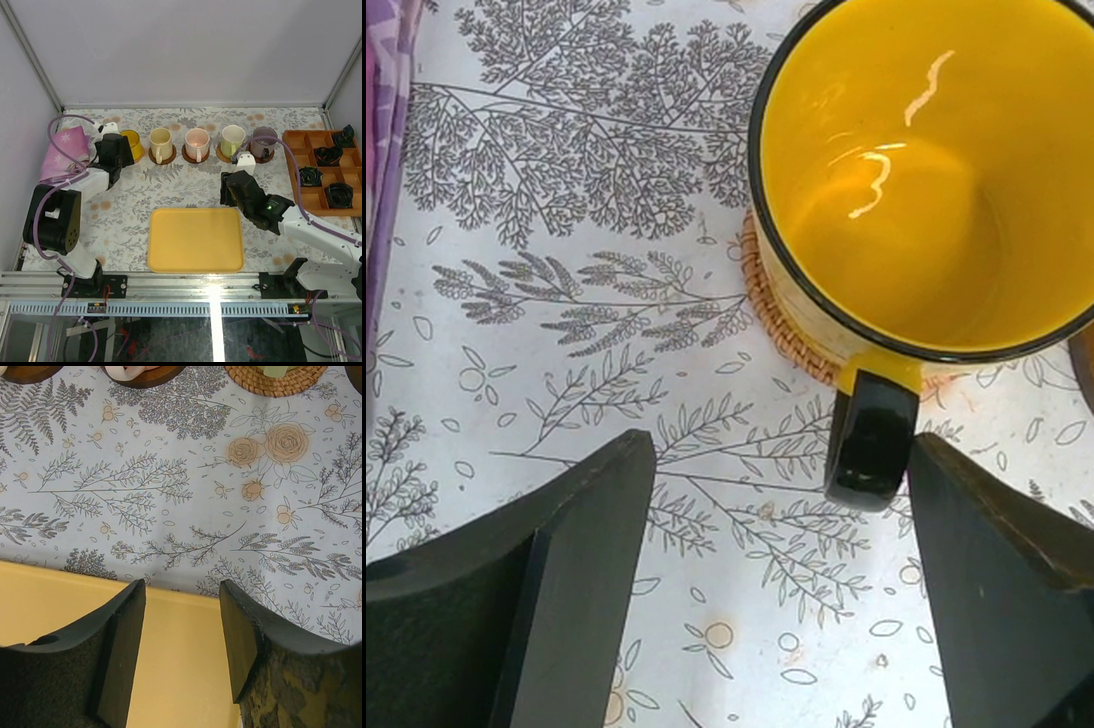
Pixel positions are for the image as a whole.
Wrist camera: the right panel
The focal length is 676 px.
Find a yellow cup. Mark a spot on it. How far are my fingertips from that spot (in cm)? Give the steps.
Where the fingertips would meet: pixel (778, 448), depth ≈ 14.9 cm
Yellow cup: pixel (956, 156), depth ≈ 21.0 cm
Forward = object depth - fingertip depth = 21.0 - 14.9 = 6.1 cm
Right of the fingertips ≈ 5.4 cm
Down from the fingertips ≈ -8.4 cm
Distance = √(forward² + right² + down²) = √(6.1² + 5.4² + (-8.4)²) = 11.7 cm
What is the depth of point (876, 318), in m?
0.22
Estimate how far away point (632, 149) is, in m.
0.23
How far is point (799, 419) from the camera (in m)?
0.22
